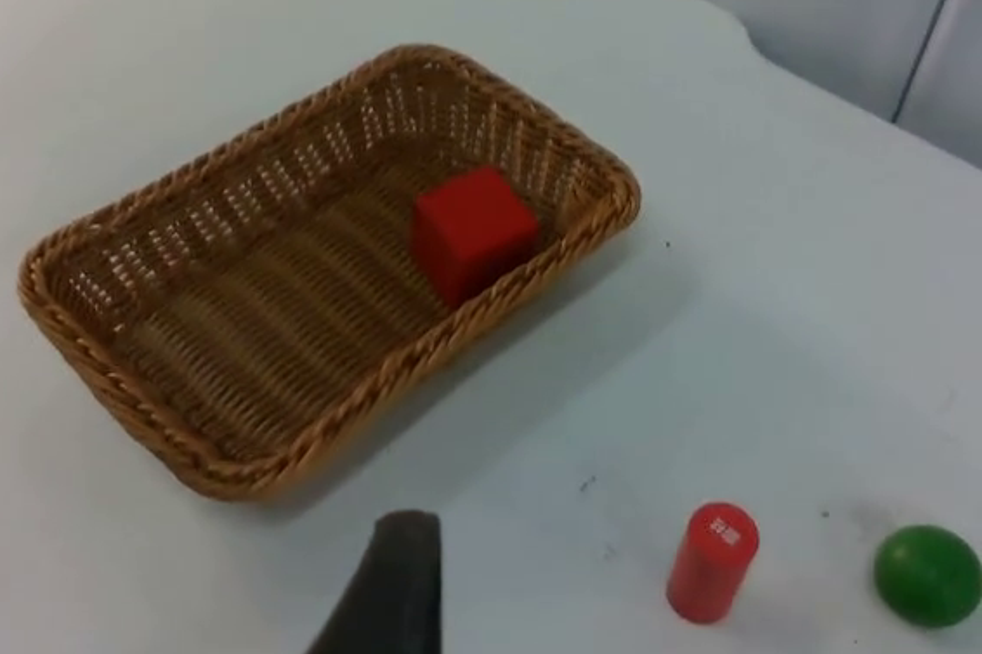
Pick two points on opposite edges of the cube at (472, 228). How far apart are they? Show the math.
Actual span ≈ 7.1 cm
Opposite edges: (417, 267), (520, 196)
Span in pixels = √((520 - 417)² + (267 - 196)²) = 125 px
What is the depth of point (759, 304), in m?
0.59
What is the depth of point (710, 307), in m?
0.59
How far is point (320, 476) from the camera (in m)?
0.52
